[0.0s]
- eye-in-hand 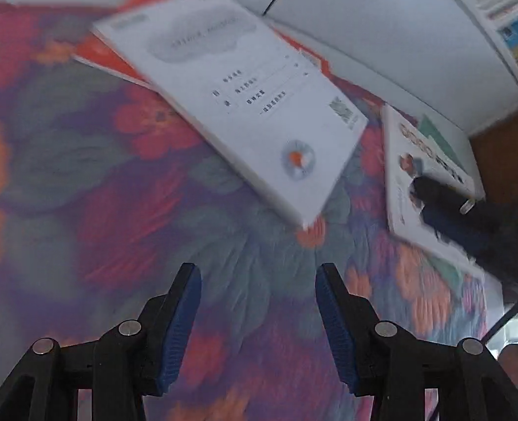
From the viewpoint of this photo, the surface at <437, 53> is 35 cm away.
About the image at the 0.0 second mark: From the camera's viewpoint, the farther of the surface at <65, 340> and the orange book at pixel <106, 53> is the orange book at pixel <106, 53>.
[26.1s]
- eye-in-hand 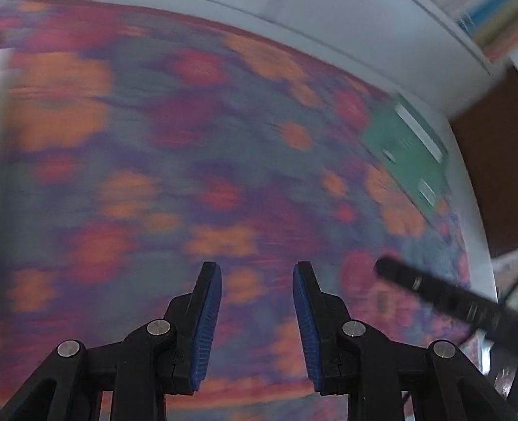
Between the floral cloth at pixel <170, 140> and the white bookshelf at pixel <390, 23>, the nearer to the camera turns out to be the floral cloth.
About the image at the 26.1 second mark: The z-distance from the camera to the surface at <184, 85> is 28 cm.
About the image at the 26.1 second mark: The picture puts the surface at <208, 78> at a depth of 30 cm.
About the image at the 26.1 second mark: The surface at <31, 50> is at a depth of 21 cm.
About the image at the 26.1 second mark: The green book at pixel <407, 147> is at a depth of 43 cm.
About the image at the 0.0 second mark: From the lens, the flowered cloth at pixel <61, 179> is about 14 cm away.
